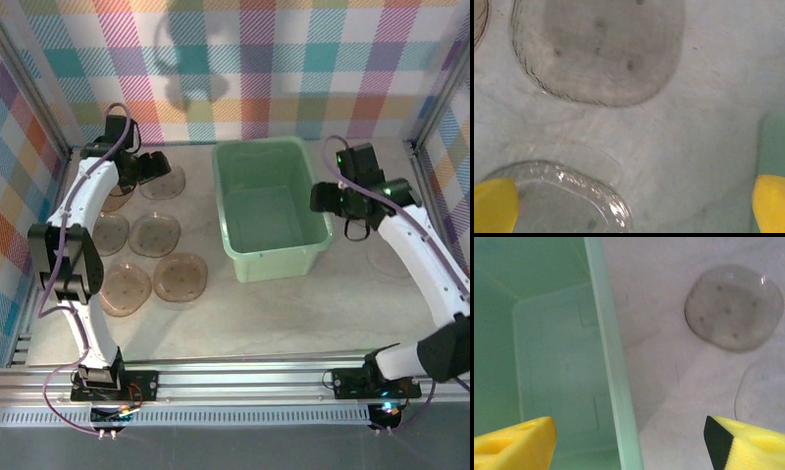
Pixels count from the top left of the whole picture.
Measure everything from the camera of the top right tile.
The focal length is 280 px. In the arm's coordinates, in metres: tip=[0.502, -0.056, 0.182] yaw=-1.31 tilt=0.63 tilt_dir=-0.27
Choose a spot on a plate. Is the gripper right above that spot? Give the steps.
Plate: at (597, 18)
Where the gripper would land: (571, 140)
Offset right in the picture ≈ 0.021 m
Offset up in the picture ≈ 0.107 m
Picture right, in the arm's axes = (cos(yaw), sin(yaw)) = (cos(-1.31), sin(-1.31)) = (0.258, -0.966)
Picture up, in the arm's axes = (-sin(yaw), cos(yaw)) = (0.966, 0.258)
Move = offset right * picture right + offset up * picture up = 0.021 * (0.258, -0.966) + 0.107 * (0.966, 0.258) = (0.109, 0.007) m
Target = tip + move = (0.502, -0.056) + (0.109, 0.007) = (0.611, -0.049) m
Length of the move = sqrt(0.109^2 + 0.007^2) = 0.109 m
Lined up (within 0.02 m)? 0.109 >= 0.02, so no
